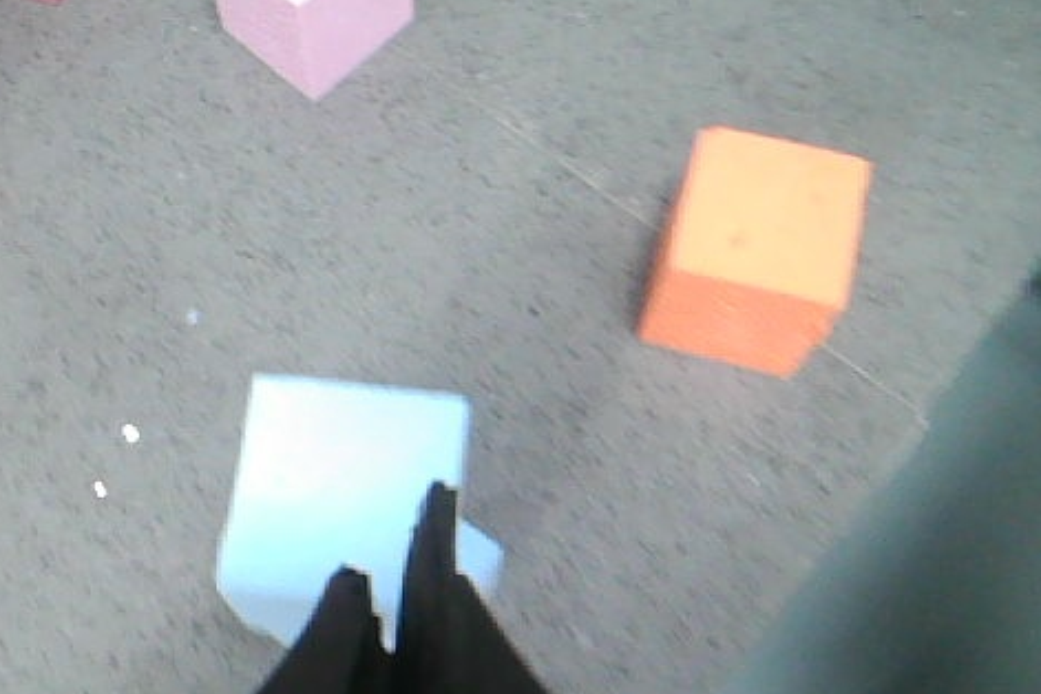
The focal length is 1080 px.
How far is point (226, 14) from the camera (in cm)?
47.7
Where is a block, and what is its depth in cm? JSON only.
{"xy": [754, 266], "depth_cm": 36.9}
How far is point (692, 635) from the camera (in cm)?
38.2
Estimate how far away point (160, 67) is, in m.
0.485
